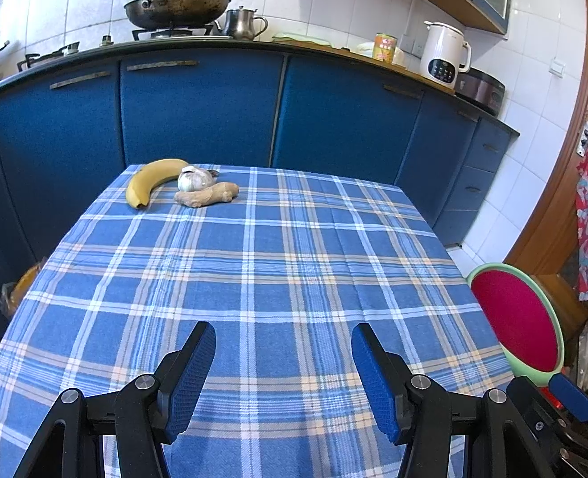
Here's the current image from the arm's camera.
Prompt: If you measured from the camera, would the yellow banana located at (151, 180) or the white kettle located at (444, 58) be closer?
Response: the yellow banana

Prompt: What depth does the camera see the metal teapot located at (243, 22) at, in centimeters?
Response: 74.1 cm

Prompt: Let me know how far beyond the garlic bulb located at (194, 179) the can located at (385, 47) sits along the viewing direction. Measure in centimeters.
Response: 34.0 cm

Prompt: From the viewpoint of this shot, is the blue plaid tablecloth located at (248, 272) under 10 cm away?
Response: nope

